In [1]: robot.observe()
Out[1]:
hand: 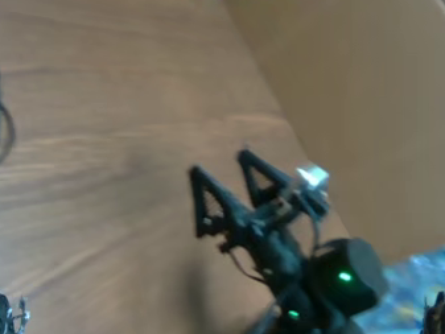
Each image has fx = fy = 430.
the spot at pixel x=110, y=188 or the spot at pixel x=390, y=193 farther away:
The spot at pixel x=390, y=193.
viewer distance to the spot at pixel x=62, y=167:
59 centimetres.
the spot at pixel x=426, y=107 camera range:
90 centimetres.
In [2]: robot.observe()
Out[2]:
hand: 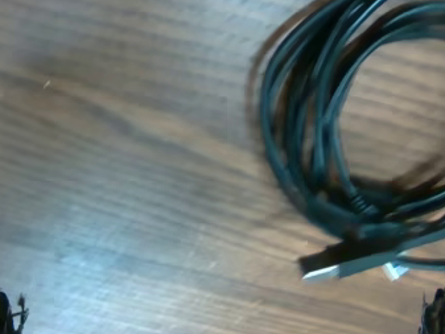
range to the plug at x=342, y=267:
17 centimetres.
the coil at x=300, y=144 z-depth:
20 centimetres.
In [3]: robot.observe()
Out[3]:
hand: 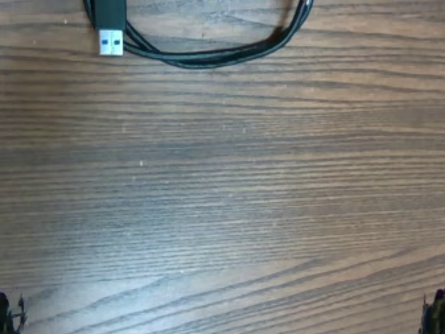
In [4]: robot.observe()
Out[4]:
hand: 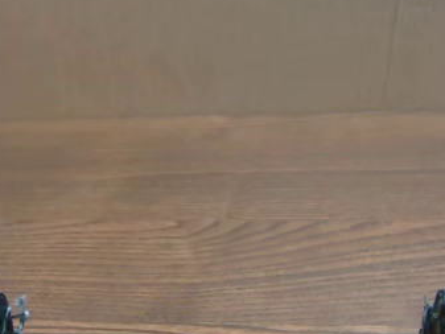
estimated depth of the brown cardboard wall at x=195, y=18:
56 centimetres.
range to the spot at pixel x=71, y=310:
32 centimetres.
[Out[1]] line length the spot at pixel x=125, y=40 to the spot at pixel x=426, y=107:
62 centimetres.
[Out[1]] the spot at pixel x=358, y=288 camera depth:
43 centimetres.
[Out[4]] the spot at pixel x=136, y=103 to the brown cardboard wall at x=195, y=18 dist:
15 centimetres.
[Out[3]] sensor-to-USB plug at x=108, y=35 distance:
22 centimetres.
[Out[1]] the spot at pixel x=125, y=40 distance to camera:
80 centimetres.
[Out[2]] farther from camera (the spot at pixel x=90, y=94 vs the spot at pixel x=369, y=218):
The spot at pixel x=369, y=218.
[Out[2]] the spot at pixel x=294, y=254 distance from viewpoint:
23 centimetres.
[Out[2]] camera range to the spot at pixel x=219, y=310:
23 centimetres.
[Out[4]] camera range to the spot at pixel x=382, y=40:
56 centimetres.
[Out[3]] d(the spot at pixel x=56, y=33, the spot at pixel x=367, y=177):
21 centimetres.
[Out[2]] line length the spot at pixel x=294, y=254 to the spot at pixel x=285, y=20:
12 centimetres.
